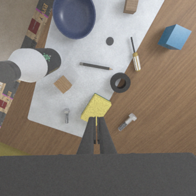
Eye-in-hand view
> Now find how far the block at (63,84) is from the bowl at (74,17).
169 millimeters
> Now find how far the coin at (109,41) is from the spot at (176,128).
398 millimeters
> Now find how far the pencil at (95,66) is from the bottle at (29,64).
177 millimeters
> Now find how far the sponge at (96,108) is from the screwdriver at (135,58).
183 millimeters
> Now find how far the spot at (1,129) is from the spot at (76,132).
275 millimeters
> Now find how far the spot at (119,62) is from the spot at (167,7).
167 millimeters
